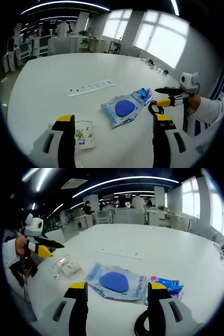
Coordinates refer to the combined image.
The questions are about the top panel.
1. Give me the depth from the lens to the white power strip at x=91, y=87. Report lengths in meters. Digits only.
0.375
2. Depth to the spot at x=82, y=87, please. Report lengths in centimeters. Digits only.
35.3
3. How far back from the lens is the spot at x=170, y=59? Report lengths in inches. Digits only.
64.5
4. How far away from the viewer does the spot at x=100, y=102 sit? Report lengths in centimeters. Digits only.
32.0
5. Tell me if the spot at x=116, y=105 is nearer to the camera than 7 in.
nope
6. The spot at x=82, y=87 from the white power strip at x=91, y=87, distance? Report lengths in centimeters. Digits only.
4.7
